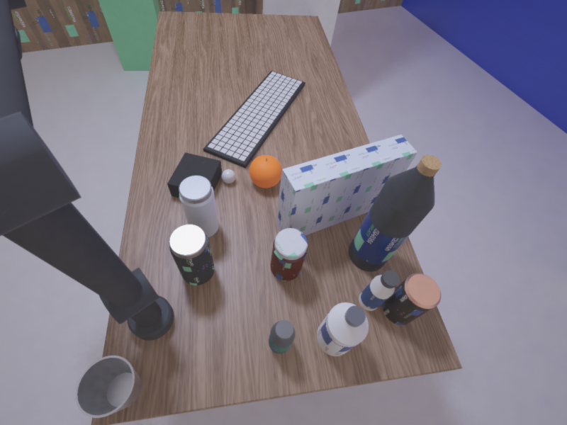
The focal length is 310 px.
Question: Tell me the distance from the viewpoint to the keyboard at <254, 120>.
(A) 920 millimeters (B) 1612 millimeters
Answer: (A) 920 millimeters

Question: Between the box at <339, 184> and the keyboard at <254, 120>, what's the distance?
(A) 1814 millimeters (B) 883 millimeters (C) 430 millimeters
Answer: (C) 430 millimeters

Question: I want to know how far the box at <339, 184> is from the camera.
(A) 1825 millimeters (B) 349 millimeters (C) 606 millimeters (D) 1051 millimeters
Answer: (C) 606 millimeters

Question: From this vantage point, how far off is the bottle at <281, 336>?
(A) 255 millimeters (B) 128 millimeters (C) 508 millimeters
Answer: (C) 508 millimeters

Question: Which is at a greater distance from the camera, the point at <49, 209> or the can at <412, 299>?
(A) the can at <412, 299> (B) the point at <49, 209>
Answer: (A) the can at <412, 299>

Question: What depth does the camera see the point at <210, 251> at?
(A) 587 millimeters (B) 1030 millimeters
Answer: (A) 587 millimeters

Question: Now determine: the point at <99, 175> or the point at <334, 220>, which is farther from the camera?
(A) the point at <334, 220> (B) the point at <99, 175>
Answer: (B) the point at <99, 175>

